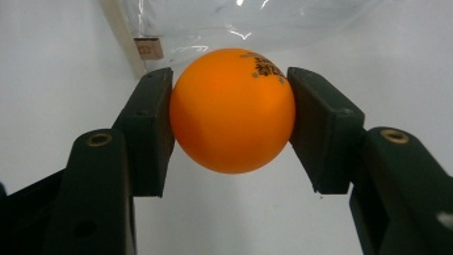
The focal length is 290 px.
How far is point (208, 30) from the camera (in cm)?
25.6
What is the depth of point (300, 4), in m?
0.253
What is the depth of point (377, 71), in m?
0.238
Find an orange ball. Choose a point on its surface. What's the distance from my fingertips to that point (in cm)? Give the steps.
Where the fingertips would meet: pixel (232, 113), depth ≈ 11.2 cm
Orange ball: pixel (233, 111), depth ≈ 8.4 cm
Ahead = object depth - fingertip depth = 8.4 - 11.2 = -2.8 cm
Right of the fingertips ≈ -0.2 cm
Down from the fingertips ≈ -0.2 cm
Distance = √(ahead² + right² + down²) = √((-2.8)² + (-0.2)² + (-0.2)²) = 2.8 cm
